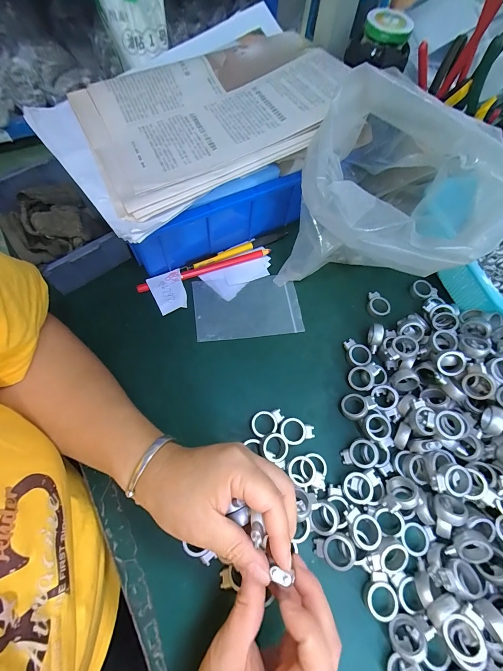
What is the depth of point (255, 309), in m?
0.342
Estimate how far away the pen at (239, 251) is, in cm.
36.8
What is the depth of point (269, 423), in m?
0.287
